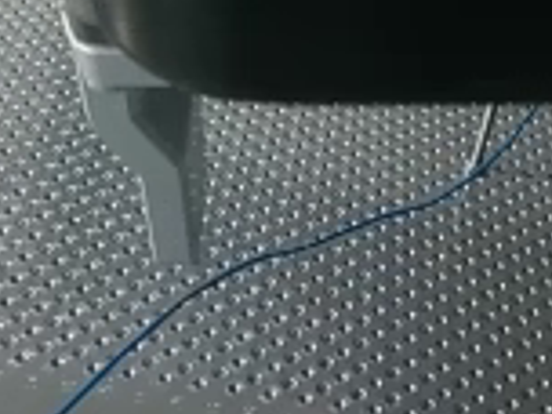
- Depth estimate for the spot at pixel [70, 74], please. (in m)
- about 0.841 m
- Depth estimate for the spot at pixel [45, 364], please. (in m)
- about 0.616 m
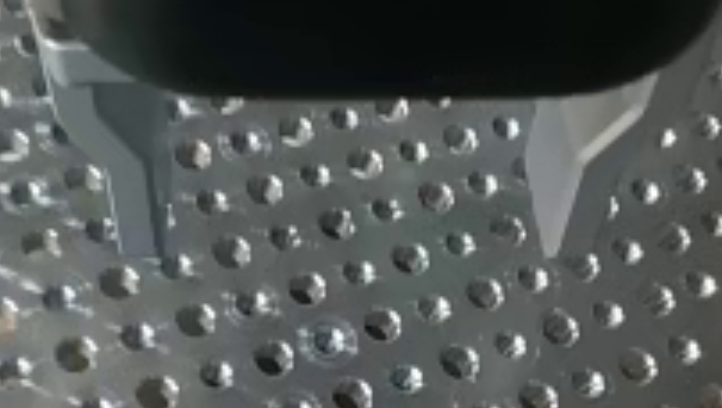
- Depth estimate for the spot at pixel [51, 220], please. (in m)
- about 0.252 m
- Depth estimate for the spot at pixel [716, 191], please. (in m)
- about 0.303 m
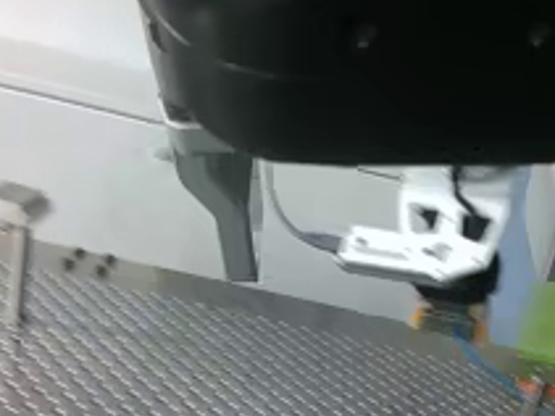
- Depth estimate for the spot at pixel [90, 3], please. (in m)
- about 1.429 m
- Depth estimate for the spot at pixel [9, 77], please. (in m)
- about 1.237 m
